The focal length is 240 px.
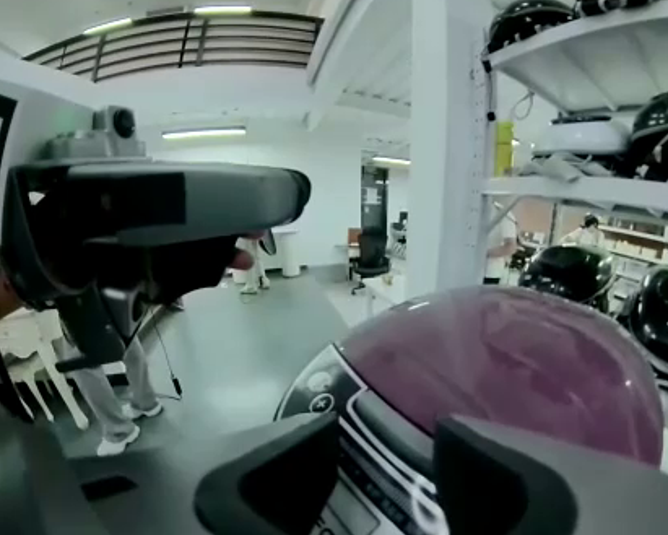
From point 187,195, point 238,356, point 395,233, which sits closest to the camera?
point 187,195

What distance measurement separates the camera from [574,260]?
21.32 inches

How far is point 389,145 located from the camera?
4.55 metres

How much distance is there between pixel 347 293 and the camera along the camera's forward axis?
3956mm

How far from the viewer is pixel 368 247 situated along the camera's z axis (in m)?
4.05

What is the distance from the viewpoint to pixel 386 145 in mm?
4551

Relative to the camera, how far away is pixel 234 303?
3064 millimetres

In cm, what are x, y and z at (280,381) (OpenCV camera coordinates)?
(-40.0, 78.8, 164.5)

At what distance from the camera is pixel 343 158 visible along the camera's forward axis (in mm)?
4131

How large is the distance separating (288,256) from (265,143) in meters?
1.83

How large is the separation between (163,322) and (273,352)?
62.38 inches

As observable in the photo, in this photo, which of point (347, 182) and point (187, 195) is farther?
point (347, 182)

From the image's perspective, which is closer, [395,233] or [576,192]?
[576,192]

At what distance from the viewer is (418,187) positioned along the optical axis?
2.754ft

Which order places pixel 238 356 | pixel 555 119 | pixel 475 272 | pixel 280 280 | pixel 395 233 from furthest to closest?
pixel 395 233 > pixel 280 280 > pixel 238 356 > pixel 475 272 > pixel 555 119

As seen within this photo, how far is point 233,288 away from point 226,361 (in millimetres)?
1878

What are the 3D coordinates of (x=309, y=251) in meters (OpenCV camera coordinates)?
(-0.431, -0.286, 4.385)

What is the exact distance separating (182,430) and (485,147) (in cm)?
202.4

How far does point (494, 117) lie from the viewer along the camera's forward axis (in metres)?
0.60

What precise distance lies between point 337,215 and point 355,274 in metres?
1.11

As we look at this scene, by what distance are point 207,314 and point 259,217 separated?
10.115 feet

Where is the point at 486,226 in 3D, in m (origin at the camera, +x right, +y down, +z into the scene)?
(0.505, -0.148, 0.718)

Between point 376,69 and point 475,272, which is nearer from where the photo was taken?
point 475,272
